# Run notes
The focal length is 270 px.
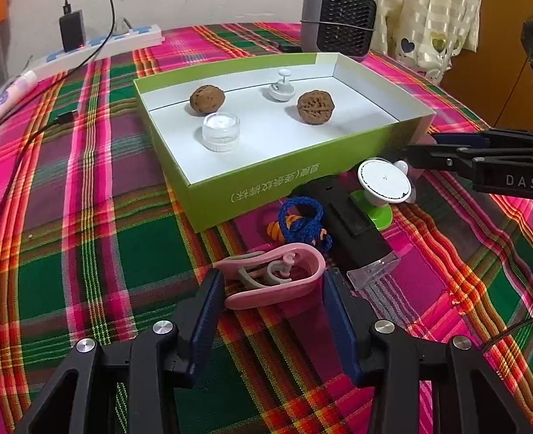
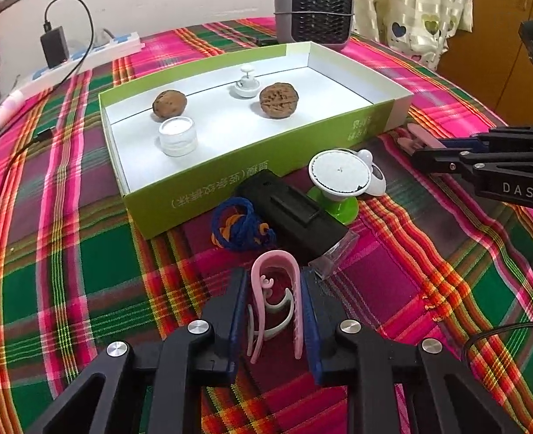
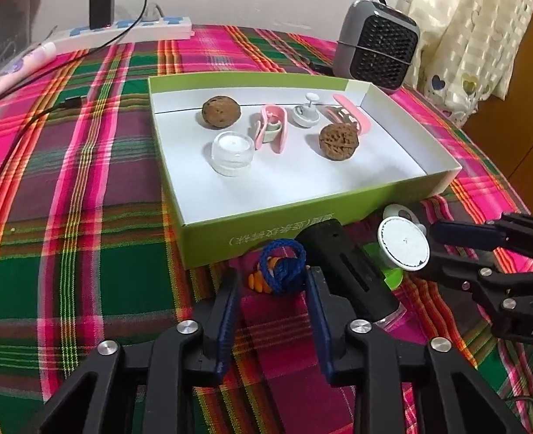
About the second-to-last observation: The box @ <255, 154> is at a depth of 14.2 centimeters.
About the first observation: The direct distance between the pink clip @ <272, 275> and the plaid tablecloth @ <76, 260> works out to 11.1 centimeters.
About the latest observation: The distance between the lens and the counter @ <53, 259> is 11.0 centimeters.
